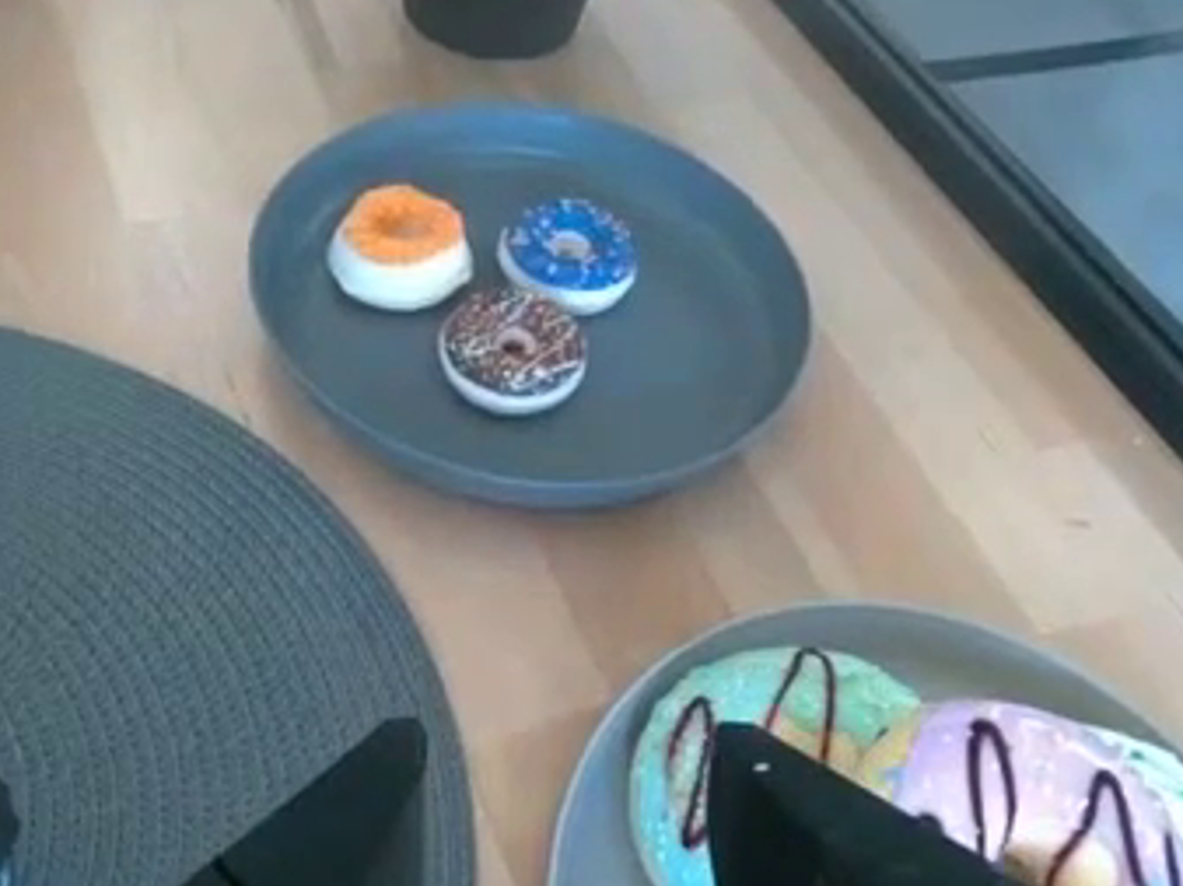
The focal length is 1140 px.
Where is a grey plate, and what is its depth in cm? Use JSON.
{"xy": [701, 341], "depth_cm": 40.5}
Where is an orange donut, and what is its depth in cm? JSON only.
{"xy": [407, 225], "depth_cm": 39.1}
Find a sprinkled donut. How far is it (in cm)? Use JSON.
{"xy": [516, 348], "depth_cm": 37.2}
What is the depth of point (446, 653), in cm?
32.5
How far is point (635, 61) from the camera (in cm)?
51.5
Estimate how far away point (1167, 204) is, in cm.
199.8
